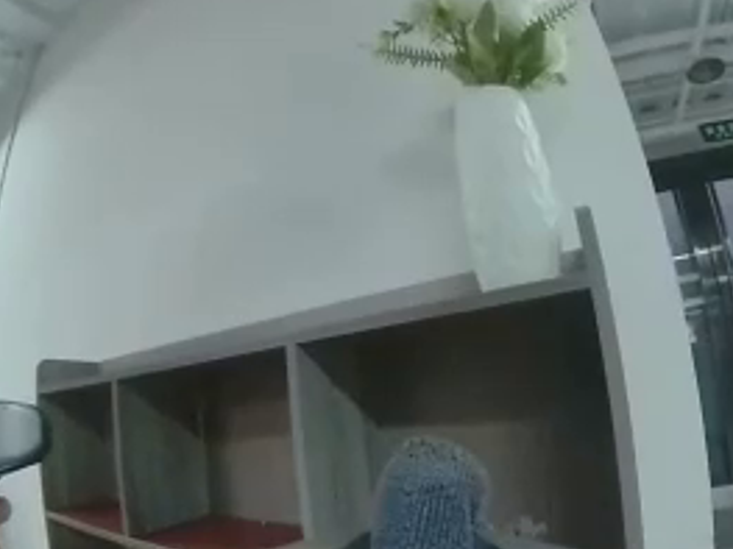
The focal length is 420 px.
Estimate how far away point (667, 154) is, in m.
2.637
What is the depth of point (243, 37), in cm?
63.7
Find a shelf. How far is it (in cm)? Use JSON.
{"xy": [366, 413], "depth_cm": 43.1}
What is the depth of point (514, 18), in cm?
28.7
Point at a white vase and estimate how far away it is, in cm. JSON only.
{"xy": [508, 182], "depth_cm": 29.5}
